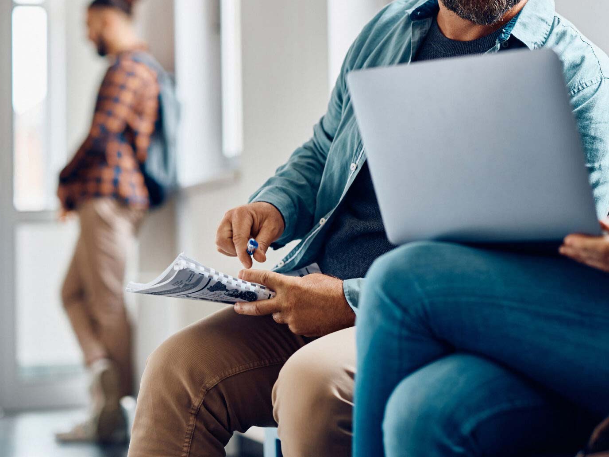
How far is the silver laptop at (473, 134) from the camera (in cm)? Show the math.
Endpoints: (362, 142), (582, 142)
Physical size ≈ 22.6 cm
Size in the image = 582 - 362 = 220 px
Focal length ≈ 1090 px
Depth = focal length * physical size / size in the image = 1090 * 22.6 / 220 = 112.0 cm
